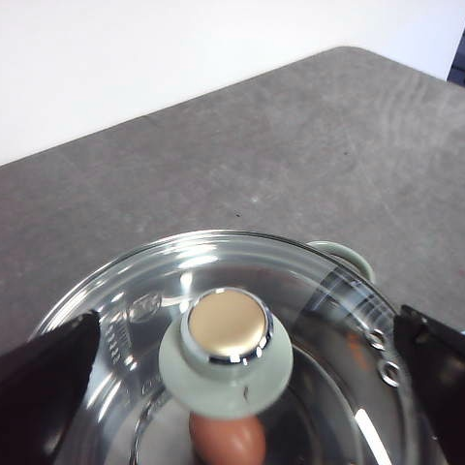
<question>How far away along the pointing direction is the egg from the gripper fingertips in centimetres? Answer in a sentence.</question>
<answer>The fingertips would come level with the egg after a forward move of 9.8 centimeters.</answer>
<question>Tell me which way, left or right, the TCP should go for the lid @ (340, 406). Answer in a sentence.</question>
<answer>Horizontally, the lid @ (340, 406) is offset from the gripper to the right.</answer>
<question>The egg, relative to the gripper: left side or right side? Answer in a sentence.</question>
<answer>For alignment with the egg, the direction of travel is left.</answer>
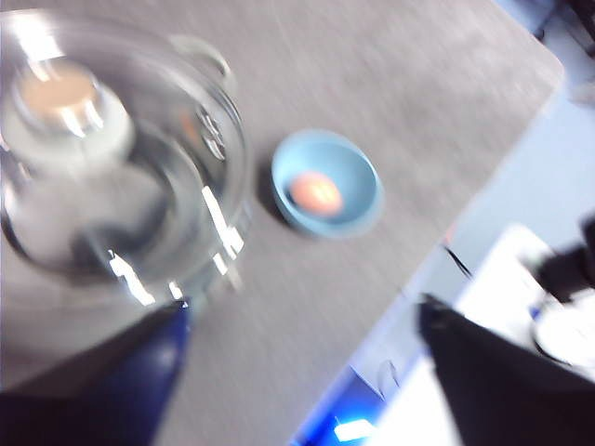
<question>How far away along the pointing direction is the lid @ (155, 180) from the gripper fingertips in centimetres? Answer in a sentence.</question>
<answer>The fingertips would come level with the lid @ (155, 180) after a forward move of 25.2 centimeters.</answer>
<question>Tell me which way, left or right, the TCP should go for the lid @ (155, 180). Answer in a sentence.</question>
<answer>Horizontally, the lid @ (155, 180) is offset from the gripper to the left.</answer>
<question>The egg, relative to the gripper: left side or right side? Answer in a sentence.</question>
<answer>For alignment with the egg, the direction of travel is right.</answer>
